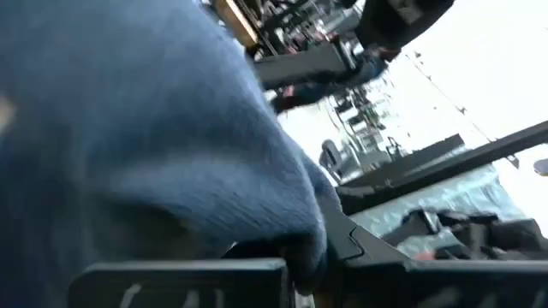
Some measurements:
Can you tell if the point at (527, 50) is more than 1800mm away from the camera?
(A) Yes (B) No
A
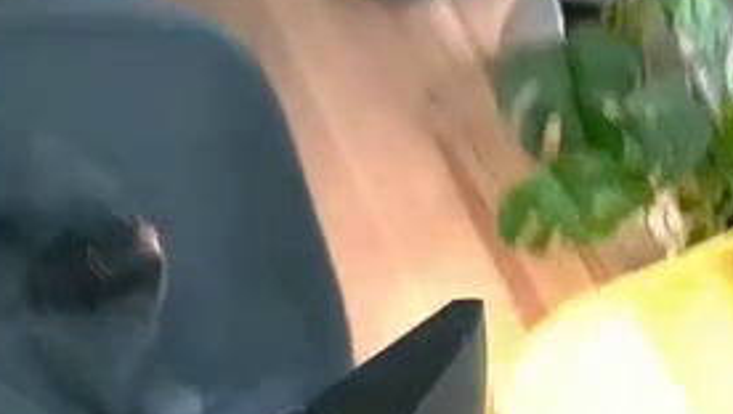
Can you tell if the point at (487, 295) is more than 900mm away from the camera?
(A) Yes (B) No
B
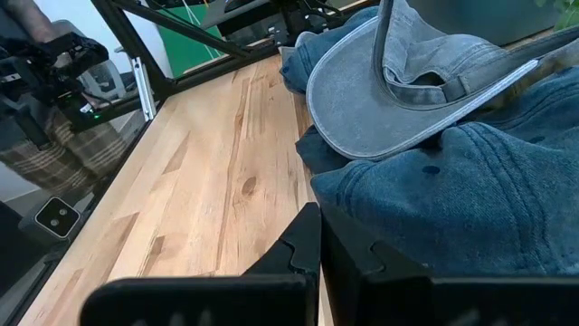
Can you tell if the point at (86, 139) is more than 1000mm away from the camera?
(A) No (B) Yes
A
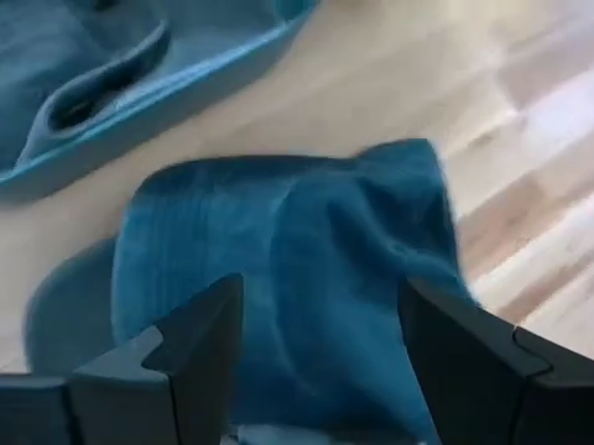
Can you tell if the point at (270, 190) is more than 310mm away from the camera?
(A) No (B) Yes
A
